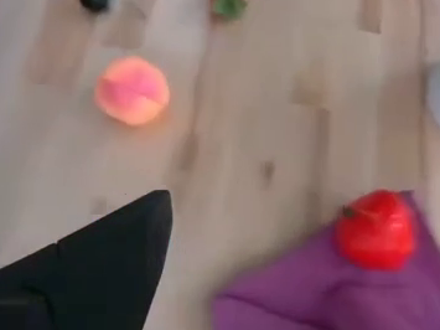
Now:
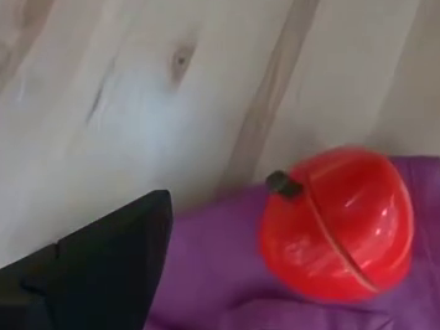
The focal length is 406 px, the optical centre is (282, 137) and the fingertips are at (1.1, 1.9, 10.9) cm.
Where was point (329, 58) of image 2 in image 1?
[340, 156]
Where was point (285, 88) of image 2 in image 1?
[323, 175]
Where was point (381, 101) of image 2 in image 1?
[372, 170]
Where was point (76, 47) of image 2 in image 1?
[213, 175]
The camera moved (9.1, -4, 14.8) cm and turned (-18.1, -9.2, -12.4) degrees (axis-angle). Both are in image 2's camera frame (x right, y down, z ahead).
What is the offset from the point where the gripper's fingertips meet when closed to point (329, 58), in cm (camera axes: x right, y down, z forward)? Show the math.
Same point in image 1: (340, 156)
Lens distortion: small
Corrected for the turn = (340, 156) rotated by (18.1, 9.2, 12.4) degrees = (420, 45)
Parallax in x = 420 − 329 = 91 px
Pixels from centre = 420 − 282 = 138 px
Depth = (focal length × move right − pixels from centre × move ahead) ÷ parallax = (406 × 9.1 − 138 × 14.8) ÷ 91 = (3694.6 − 2042.4) ÷ 91 = 1652.2 ÷ 91 = 18.2 cm
Right of the camera = (x − centre x) × depth ÷ focal length = (329 − 282) × 18.2 ÷ 406 = 2.1 cm
Down from the camera = (y − centre y) × depth ÷ focal length = (58 − 137) × 18.2 ÷ 406 = -3.5 cm
From the fingertips = (right, down, depth) − fingertips = (2.1, -3.5, 18.2) − (1.1, 1.9, 10.9) = (1.0, -5.4, 7.3) cm
Would closing now pinch that exact spot? no
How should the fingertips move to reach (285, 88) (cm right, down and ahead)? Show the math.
Same point in image 1: (323, 175)
Lens distortion: small
Corrected for the turn = (323, 175) rotated by (18.1, 9.2, 12.4) degrees = (397, 61)
Parallax in x = 397 − 285 = 112 px
Pixels from centre = 397 − 282 = 115 px
Depth = (focal length × move right − pixels from centre × move ahead) ÷ parallax = (406 × 9.1 − 115 × 14.8) ÷ 112 = (3694.6 − 1702) ÷ 112 = 1992.6 ÷ 112 = 17.8 cm
Right of the camera = (x − centre x) × depth ÷ focal length = (285 − 282) × 17.8 ÷ 406 = 0.1 cm
Down from the camera = (y − centre y) × depth ÷ focal length = (88 − 137) × 17.8 ÷ 406 = -2.1 cm
From the fingertips = (right, down, depth) − fingertips = (0.1, -2.1, 17.8) − (1.1, 1.9, 10.9) = (-1.0, -4.0, 6.9) cm
Would closing now pinch that exact spot? no
